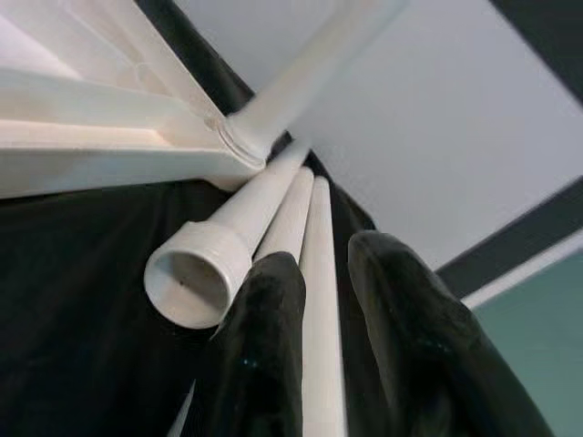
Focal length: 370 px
distance camera to point (361, 268): 3.2 in
estimated depth of point (266, 307): 2.6 in
point (240, 301) vs point (245, 169) nearer: Point (240, 301)
point (257, 290) depth estimate: 2.8 in
depth to point (416, 259): 3.5 in
